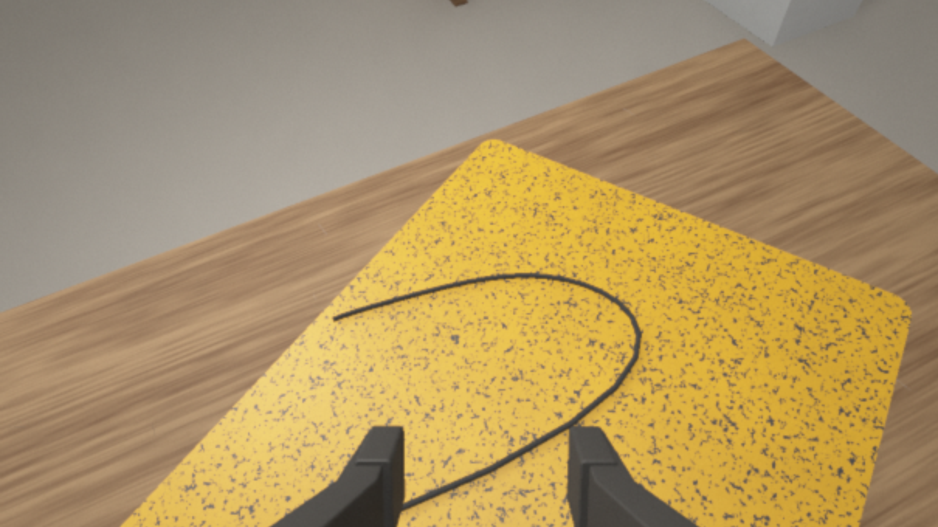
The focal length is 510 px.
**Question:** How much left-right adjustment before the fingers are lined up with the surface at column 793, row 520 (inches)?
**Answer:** right 5.5 inches

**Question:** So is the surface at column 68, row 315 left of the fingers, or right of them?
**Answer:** left

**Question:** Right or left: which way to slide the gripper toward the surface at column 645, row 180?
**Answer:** right

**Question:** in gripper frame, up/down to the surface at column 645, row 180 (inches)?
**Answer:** up 3.4 inches

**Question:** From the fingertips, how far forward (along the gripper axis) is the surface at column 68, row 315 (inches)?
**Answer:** roughly 7.4 inches

